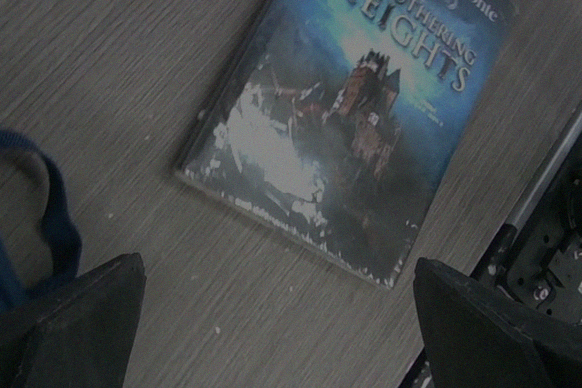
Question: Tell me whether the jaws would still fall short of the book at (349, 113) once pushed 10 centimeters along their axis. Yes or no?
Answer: Yes.

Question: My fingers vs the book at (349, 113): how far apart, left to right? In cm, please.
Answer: 4.2 centimeters right.

